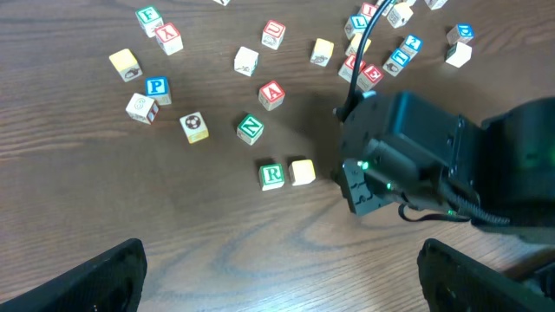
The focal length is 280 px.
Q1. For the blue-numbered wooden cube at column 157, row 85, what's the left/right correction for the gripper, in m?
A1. left 0.176

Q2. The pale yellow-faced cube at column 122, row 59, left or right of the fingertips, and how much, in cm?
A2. left 22.9

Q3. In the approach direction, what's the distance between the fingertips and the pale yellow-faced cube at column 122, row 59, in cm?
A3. 35.7

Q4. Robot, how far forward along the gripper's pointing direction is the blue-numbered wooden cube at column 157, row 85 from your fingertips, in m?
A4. 0.336

